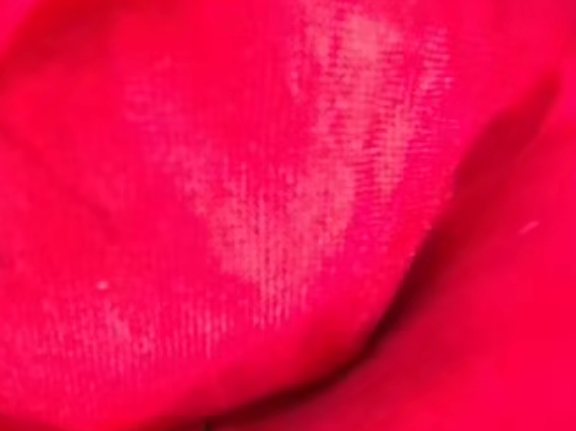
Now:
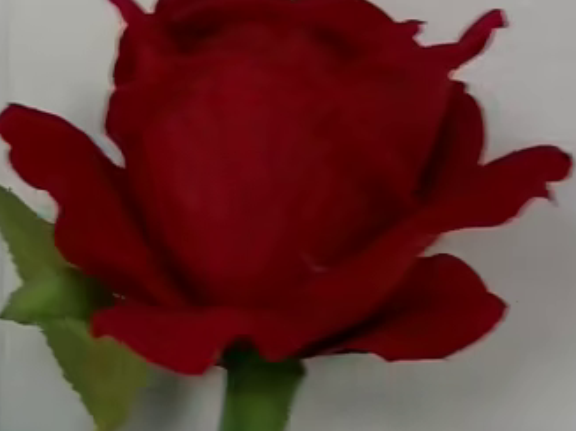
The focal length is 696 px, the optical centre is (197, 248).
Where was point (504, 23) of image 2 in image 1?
out of view
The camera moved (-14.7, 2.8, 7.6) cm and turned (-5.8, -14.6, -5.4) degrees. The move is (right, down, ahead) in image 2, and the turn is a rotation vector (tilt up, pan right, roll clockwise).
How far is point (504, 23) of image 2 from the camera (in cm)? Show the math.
In image 1: out of view, so can't triangulate
Depth by eye: about 14.5 cm
